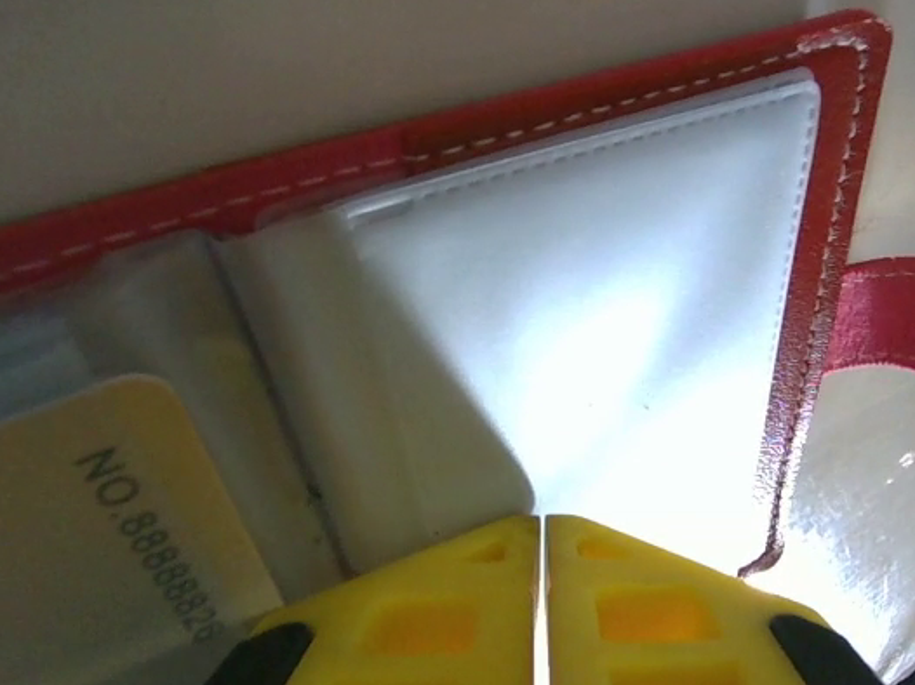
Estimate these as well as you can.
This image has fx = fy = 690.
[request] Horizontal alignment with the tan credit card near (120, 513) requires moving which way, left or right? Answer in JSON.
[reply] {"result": "left"}
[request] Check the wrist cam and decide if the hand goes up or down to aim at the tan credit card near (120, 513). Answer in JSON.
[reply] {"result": "up"}
